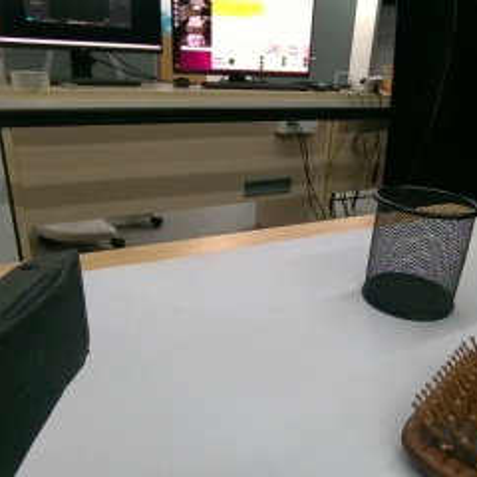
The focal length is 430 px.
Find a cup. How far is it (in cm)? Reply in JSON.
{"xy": [428, 215], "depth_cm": 33.6}
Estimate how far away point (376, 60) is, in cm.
479.2
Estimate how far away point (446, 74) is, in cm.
142.0
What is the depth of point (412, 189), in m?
0.410
